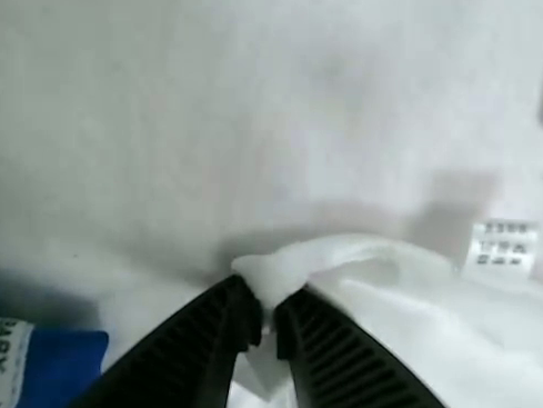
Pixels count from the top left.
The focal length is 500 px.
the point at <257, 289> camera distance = 13.1 cm.
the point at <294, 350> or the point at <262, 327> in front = The point at <294, 350>.
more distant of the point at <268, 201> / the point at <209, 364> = The point at <268, 201>.
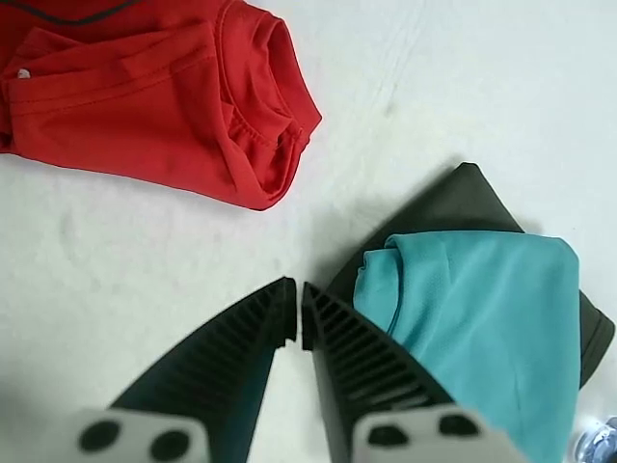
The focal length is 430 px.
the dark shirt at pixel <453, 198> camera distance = 27.3 cm.
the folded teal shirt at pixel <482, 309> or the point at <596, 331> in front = The folded teal shirt at pixel <482, 309>.
